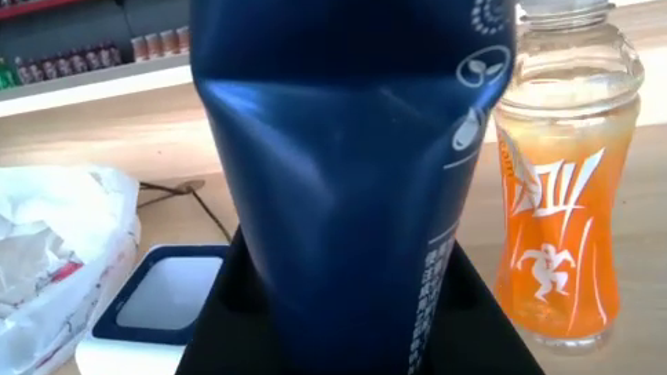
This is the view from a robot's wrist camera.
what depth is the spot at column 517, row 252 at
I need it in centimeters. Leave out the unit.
27.8
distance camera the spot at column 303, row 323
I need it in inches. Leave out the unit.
2.6
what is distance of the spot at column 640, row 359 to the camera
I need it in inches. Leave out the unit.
10.9
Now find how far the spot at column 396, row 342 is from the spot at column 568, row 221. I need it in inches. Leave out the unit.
8.6
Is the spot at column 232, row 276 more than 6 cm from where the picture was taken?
yep
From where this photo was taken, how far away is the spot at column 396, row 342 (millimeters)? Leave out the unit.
68
